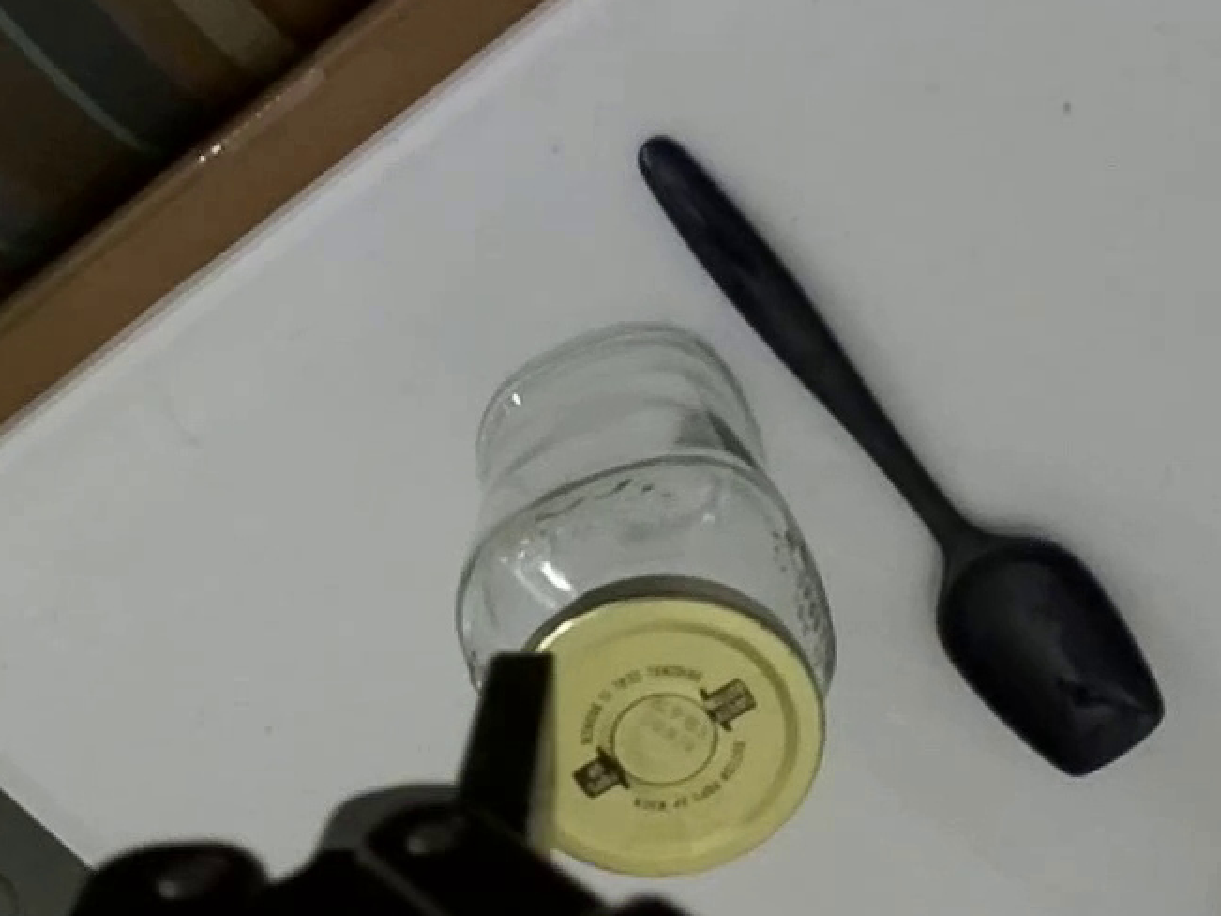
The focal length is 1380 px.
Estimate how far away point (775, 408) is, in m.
0.431
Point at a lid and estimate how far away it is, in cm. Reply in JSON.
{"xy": [689, 717], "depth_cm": 27.5}
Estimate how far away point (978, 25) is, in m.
0.389
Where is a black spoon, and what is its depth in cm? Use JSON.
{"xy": [1038, 642], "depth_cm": 44.5}
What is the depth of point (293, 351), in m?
0.417
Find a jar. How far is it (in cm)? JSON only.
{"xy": [638, 577], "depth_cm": 27.5}
